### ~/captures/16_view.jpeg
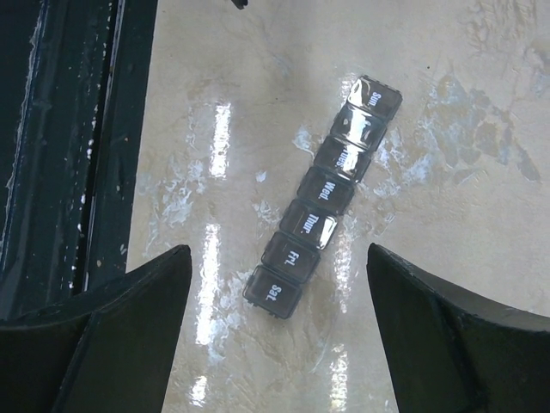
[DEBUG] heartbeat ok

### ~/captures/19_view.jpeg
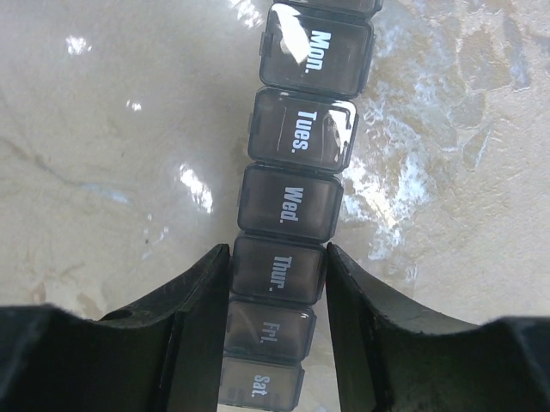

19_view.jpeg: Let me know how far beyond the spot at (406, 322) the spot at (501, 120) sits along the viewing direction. 9.4cm
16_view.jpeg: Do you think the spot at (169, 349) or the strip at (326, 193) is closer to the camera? The spot at (169, 349)
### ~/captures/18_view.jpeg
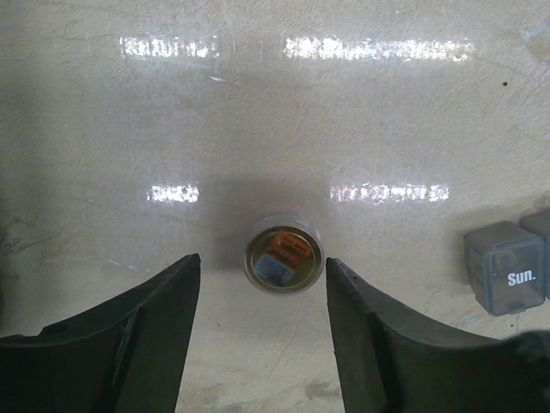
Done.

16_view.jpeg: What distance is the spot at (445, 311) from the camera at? 8.0cm
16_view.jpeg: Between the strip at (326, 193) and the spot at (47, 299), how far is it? 23.9cm
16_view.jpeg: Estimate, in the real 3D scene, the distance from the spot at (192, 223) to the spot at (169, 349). 16.9cm
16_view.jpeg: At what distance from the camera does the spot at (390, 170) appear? 28.1cm
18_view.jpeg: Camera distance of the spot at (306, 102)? 14.8cm
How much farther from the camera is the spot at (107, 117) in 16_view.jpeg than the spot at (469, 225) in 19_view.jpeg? 12.1cm
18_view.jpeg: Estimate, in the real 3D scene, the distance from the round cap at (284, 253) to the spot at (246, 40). 9.3cm
